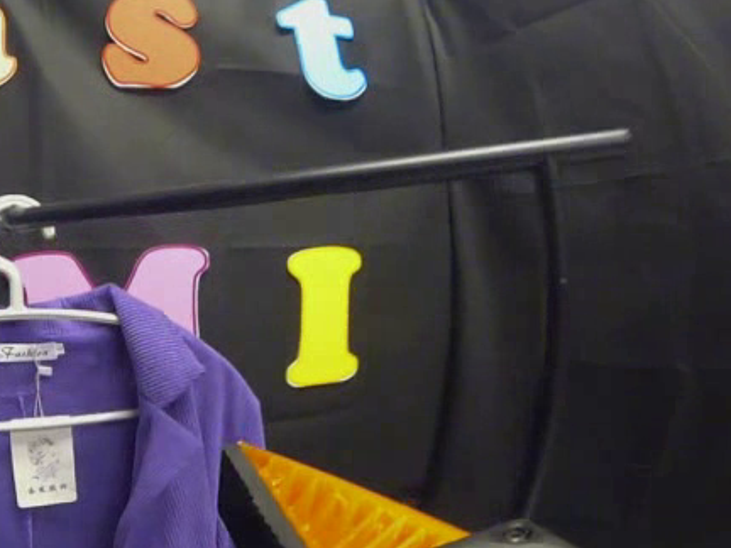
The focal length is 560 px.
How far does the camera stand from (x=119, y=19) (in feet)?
2.718

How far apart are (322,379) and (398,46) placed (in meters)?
0.862

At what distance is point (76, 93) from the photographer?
0.776 meters

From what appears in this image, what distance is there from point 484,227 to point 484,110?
303 mm

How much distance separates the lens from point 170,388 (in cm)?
34.7

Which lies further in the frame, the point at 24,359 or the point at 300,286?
the point at 300,286

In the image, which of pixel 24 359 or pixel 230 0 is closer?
pixel 24 359

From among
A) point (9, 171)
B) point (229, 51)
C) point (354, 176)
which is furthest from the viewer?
point (229, 51)

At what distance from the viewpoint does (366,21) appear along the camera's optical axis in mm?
1174

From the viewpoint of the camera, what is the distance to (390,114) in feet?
3.788

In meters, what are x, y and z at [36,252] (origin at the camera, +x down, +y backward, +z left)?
(-0.030, -0.717, 0.502)

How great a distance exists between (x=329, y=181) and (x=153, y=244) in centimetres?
61.5

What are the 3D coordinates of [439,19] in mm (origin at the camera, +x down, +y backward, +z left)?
(-721, -1310, -268)

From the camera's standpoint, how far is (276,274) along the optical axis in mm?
938

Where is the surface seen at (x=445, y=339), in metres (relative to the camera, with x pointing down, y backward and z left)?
(0.152, -1.133, -0.179)

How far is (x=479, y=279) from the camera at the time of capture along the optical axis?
1156 mm

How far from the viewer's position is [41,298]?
0.719 m

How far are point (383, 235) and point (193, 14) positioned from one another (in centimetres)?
61.9

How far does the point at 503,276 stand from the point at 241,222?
577 millimetres

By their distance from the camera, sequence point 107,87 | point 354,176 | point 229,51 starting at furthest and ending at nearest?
point 229,51 → point 107,87 → point 354,176

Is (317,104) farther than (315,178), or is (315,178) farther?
(317,104)

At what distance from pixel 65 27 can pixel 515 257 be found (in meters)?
1.032

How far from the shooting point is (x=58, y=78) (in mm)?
759
